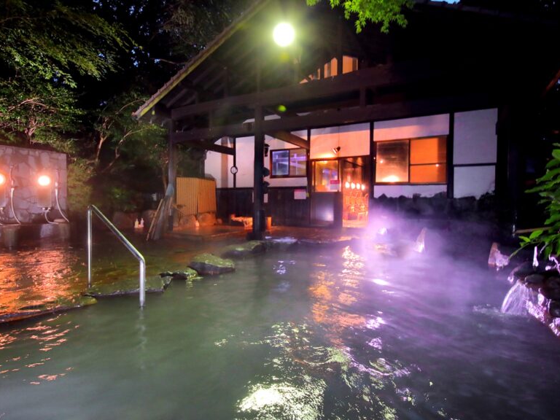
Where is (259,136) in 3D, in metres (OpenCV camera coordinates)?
(-0.63, -2.31, 10.03)

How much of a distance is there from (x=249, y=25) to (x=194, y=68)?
2.08 metres

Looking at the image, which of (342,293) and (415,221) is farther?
(415,221)

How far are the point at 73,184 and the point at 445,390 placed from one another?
14.4m

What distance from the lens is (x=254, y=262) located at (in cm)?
790

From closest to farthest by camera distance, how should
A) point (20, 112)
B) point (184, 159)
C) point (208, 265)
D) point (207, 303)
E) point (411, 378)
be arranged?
1. point (411, 378)
2. point (207, 303)
3. point (208, 265)
4. point (20, 112)
5. point (184, 159)

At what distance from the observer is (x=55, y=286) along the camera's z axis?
17.9 ft

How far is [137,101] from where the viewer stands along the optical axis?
14.1 metres

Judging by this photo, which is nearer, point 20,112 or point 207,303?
point 207,303

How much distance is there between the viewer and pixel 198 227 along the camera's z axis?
527 inches

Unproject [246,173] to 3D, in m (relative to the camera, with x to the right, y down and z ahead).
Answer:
(-1.60, -1.77, 15.34)

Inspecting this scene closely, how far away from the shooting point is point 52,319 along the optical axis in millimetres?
4189

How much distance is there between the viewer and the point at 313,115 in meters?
9.23

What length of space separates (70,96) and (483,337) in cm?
1350

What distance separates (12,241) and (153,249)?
15.9 feet

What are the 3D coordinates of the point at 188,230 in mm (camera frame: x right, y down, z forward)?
(-3548, 778, 12311)

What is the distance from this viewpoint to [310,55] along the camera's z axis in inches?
417

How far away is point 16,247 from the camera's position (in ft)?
30.4

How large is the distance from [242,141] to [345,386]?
1360 cm

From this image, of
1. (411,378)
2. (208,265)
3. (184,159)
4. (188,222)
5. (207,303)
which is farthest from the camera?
(184,159)

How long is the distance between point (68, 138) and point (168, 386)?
625 inches

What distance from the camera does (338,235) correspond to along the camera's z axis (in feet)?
38.7

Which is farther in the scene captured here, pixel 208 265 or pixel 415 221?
pixel 415 221
